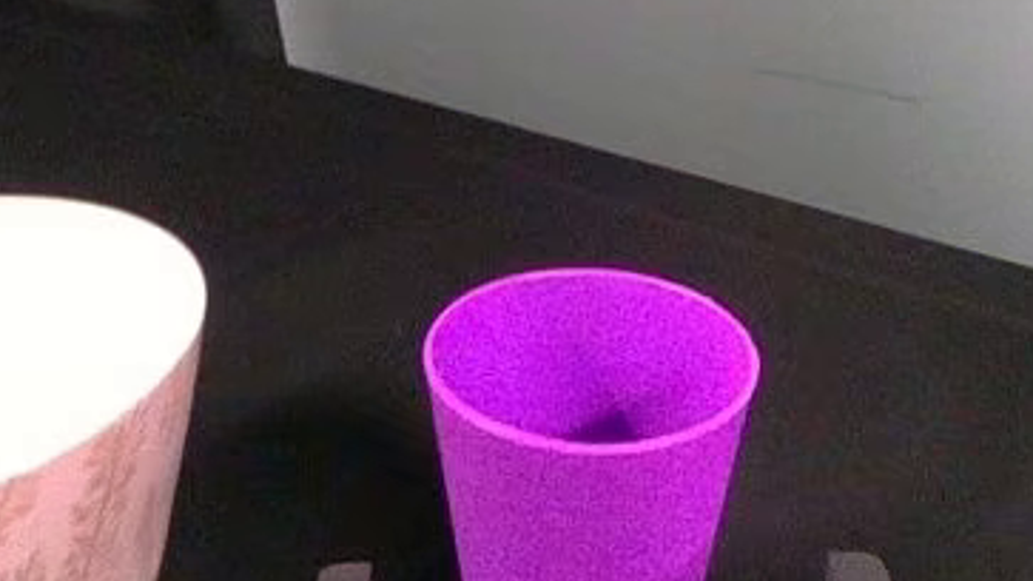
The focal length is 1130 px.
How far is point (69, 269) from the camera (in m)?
0.286
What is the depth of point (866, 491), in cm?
31.7
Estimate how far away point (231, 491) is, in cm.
31.5
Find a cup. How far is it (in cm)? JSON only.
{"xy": [590, 388], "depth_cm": 25.7}
